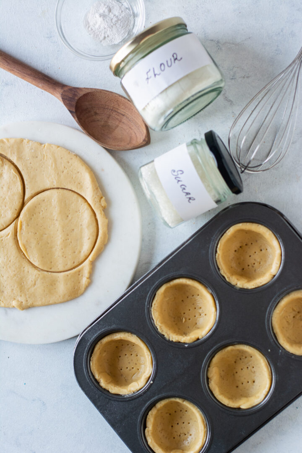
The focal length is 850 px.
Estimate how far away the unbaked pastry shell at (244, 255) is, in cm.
92.5
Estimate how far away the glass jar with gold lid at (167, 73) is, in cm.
86.6
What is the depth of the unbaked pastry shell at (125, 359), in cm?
93.8
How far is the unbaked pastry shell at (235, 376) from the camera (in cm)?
92.4
